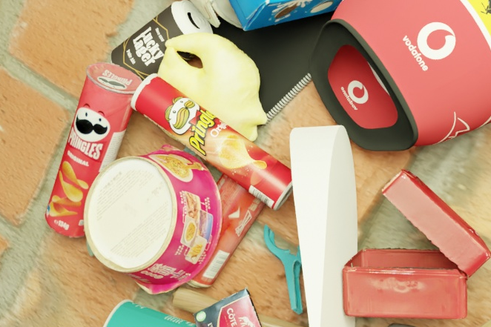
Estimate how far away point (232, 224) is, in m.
0.827
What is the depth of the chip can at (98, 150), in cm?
88.8
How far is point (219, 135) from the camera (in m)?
0.781
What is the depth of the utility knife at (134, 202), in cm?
90.1
